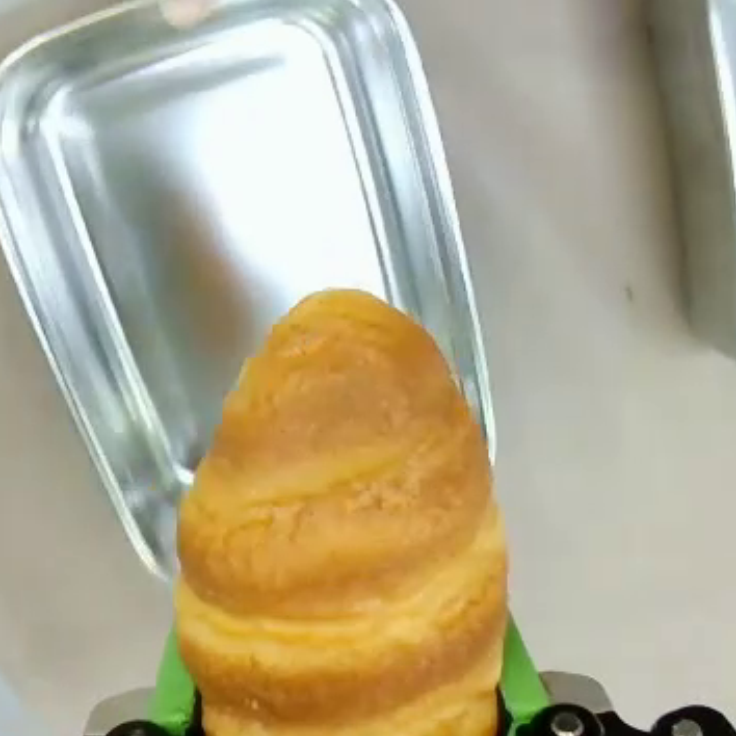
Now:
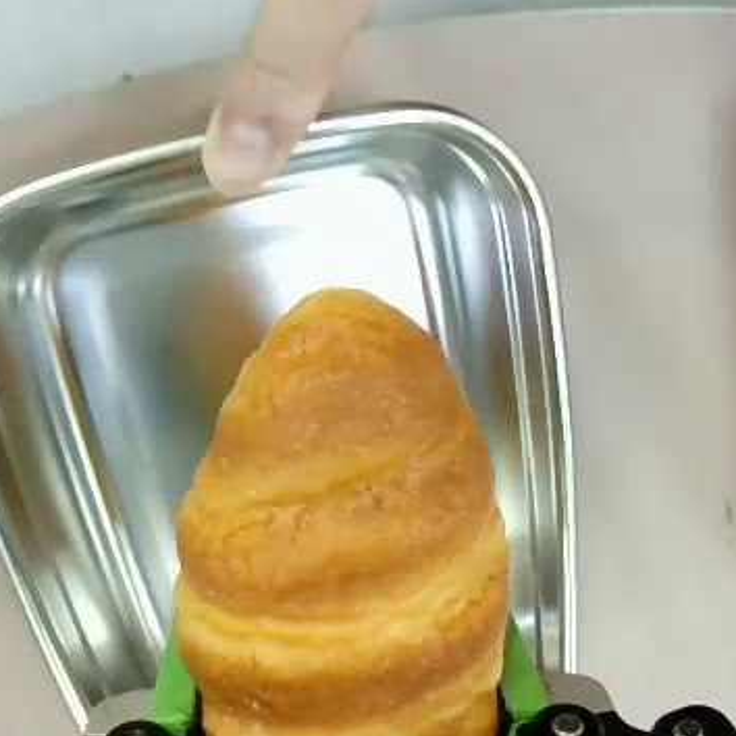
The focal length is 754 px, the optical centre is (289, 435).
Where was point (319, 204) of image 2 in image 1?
[253, 51]
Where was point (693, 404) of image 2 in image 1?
[583, 198]
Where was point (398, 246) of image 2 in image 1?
[317, 78]
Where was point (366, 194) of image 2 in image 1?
[289, 41]
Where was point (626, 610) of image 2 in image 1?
[552, 383]
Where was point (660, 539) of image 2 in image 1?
[571, 317]
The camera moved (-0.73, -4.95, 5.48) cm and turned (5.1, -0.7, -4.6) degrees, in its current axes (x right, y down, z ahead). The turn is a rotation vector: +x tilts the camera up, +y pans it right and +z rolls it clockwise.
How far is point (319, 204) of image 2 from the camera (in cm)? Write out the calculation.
Same point in image 1: (253, 51)
Lens distortion: too large to triangulate
Estimated depth ≈ 18.8 cm
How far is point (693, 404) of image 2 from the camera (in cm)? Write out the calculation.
Same point in image 1: (583, 198)
Lens distortion: too large to triangulate
Estimated depth ≈ 22.5 cm
